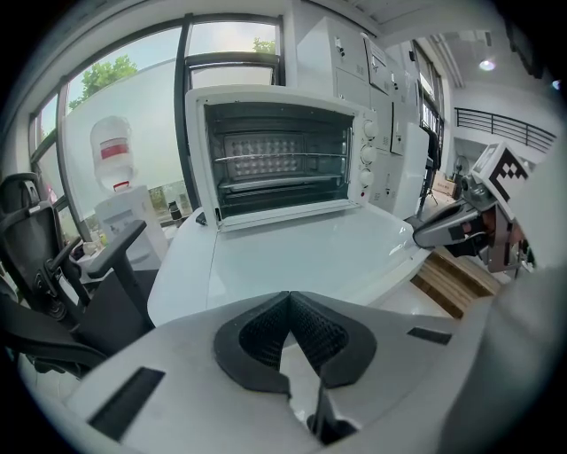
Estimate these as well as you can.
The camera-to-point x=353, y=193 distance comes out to thirty-three centimetres.
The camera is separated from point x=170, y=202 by ninety-five centimetres.
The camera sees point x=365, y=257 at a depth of twenty centimetres.
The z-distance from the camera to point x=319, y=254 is twenty-two centimetres.
